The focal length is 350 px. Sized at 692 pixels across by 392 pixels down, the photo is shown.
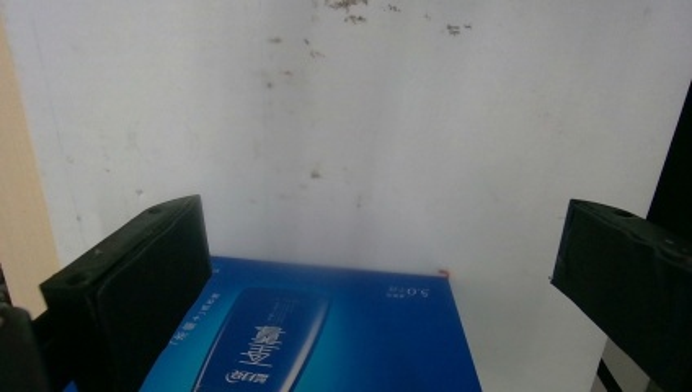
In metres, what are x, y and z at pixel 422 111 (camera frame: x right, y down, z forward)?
(0.057, -0.061, 0.259)

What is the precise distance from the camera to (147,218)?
0.263ft

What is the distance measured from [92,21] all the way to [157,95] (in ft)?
0.226

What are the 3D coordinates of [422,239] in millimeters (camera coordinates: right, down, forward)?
(63, 36, 288)

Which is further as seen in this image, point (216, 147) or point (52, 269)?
point (52, 269)

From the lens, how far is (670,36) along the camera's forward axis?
0.760 ft

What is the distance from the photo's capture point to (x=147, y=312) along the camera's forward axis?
6.9 centimetres

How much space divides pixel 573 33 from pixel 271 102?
215 millimetres

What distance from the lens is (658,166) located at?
0.257 m

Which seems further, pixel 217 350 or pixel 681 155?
pixel 681 155

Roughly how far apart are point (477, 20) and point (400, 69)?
0.060 meters

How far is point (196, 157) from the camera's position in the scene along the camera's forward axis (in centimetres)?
28.6

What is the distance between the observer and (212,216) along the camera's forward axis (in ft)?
0.985

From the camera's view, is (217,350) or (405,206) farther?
(405,206)

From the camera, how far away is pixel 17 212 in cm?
33.3

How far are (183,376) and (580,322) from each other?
30.8 centimetres

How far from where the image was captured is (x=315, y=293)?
26.3 centimetres
